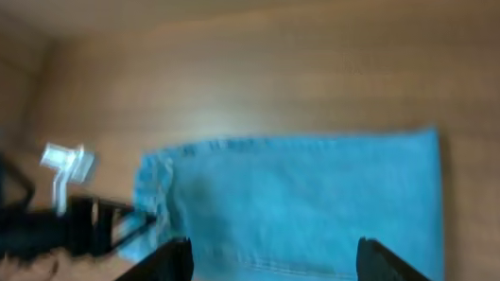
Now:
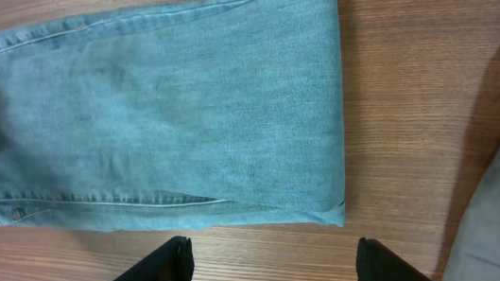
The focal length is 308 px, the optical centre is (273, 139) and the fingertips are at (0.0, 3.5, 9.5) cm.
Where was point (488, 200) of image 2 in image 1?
out of view
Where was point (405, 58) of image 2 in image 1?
[489, 194]
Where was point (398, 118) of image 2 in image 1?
[484, 238]
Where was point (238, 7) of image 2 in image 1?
[369, 143]
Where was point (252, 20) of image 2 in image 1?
[379, 152]
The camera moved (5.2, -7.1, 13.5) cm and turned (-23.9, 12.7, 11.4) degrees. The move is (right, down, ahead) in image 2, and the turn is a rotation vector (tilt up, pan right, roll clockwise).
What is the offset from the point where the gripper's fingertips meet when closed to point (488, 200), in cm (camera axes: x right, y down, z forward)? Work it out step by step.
In image 1: out of view, so can't triangulate
Estimated depth ≈ 25.1 cm
Right of the camera ≈ 17.7 cm
Down from the camera ≈ 5.0 cm
Offset = (right, down, depth) - fingertips = (17.7, 5.0, 25.1) - (0.0, 3.5, 9.5) = (17.7, 1.5, 15.6) cm
Between the fingers? no
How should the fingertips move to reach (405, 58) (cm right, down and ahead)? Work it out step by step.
In image 1: (489, 194)
Lens distortion: small
With the camera's turn undone = (489, 194) rotated by (23.9, -12.7, -11.4) degrees = (399, 30)
Disparity in y = 30 - 58 = -28 px
Pixels from centre = 30 - 139 = -109 px
Depth = (focal length * move down - pixels from centre * move ahead) / disparity = (308 * (-7.1) - (-109) * 13.5) / (-28) = (-2186.8 - (-1471.5)) / (-28) = -715.3 / (-28) = 25.5 cm
Right of the camera = (x - centre x) * depth / focal length = (405 - 273) * 25.5 / 308 = 10.9 cm
Down from the camera = (y - centre y) * depth / focal length = (58 - 139) * 25.5 / 308 = -6.7 cm
Offset = (right, down, depth) - fingertips = (10.9, -6.7, 25.5) - (0.0, 3.5, 9.5) = (10.9, -10.2, 16.0) cm
Between the fingers? no
